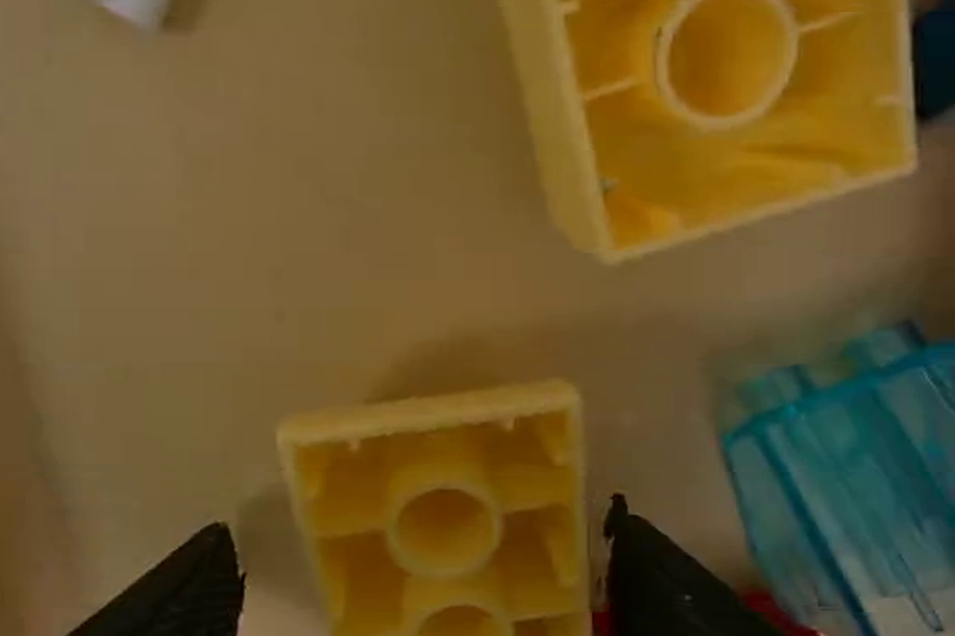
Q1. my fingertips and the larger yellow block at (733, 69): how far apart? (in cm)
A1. 7.2 cm

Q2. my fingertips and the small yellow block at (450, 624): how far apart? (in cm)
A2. 1.5 cm

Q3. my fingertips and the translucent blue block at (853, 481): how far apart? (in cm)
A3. 5.9 cm

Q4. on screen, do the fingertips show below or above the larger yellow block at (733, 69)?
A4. below

